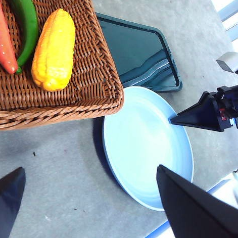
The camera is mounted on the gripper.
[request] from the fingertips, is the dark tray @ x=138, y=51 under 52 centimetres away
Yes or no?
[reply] Yes
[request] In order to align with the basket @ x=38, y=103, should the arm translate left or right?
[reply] For the basket @ x=38, y=103, it's left.
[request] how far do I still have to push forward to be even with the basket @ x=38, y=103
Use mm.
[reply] Close to 176 millimetres.
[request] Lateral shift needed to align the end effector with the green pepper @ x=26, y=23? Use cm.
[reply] It comes to 8.4 centimetres to the left.
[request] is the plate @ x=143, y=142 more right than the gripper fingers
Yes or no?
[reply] Yes
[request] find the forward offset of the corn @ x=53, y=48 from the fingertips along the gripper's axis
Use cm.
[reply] Something like 17.9 centimetres.
